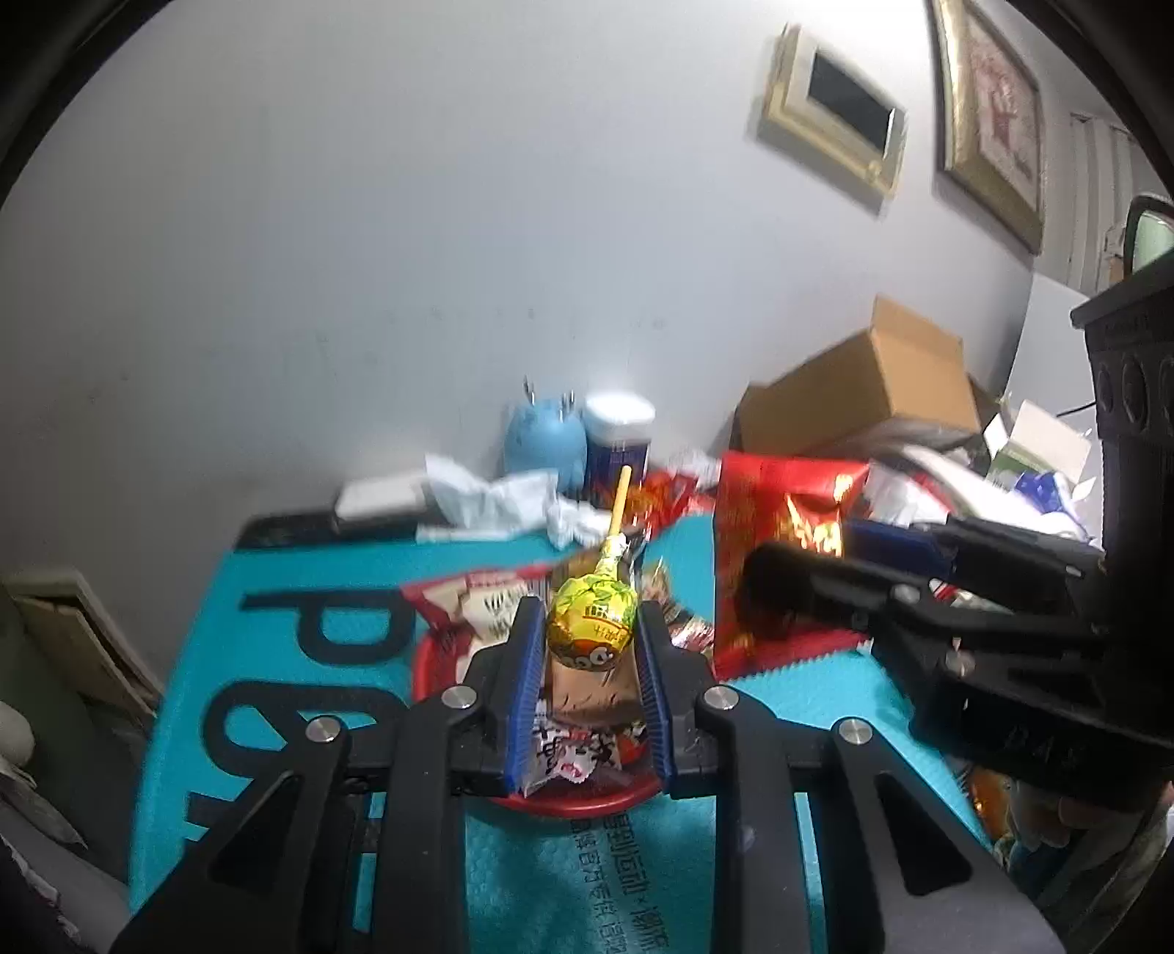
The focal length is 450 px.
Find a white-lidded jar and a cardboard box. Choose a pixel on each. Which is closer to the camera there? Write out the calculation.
White-lidded jar: pixel (617, 419), depth ≈ 44.1 cm
Cardboard box: pixel (894, 382), depth ≈ 33.4 cm
Comparison: 33.4 < 44.1
Closer to the camera: cardboard box
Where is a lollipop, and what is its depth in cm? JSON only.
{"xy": [588, 627], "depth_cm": 10.9}
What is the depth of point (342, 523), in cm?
40.6
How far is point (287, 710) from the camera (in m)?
0.24
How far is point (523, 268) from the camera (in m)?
0.39
